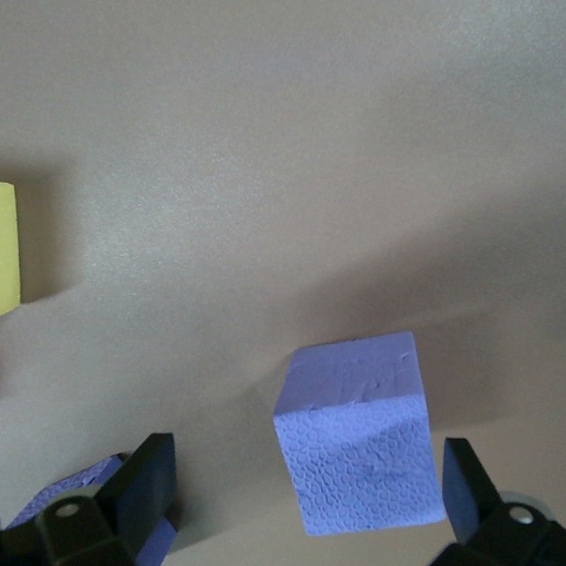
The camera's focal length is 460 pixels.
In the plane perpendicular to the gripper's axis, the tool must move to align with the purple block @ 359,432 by 1.8 cm right and 0.7 cm up.
